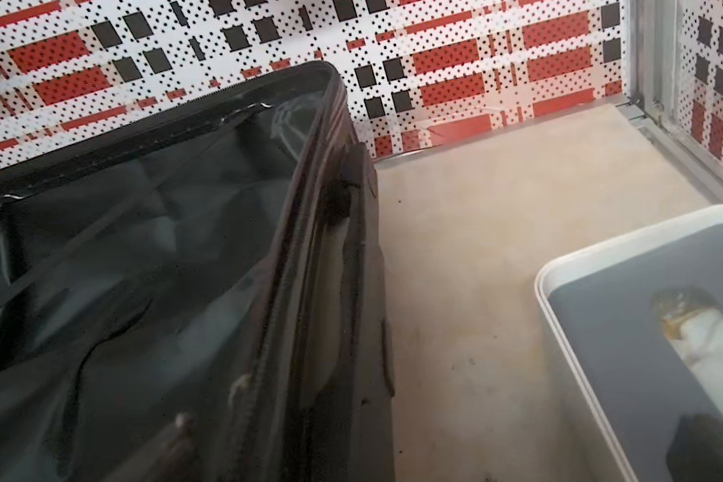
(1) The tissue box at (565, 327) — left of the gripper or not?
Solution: no
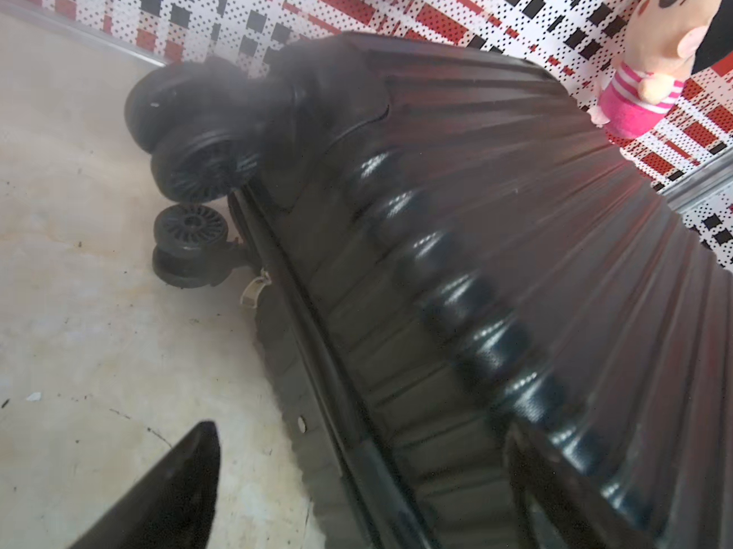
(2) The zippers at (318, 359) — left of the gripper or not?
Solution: yes
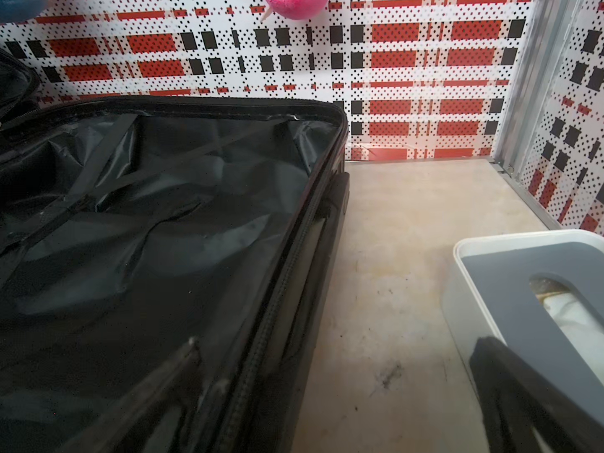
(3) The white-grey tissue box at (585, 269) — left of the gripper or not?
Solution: no
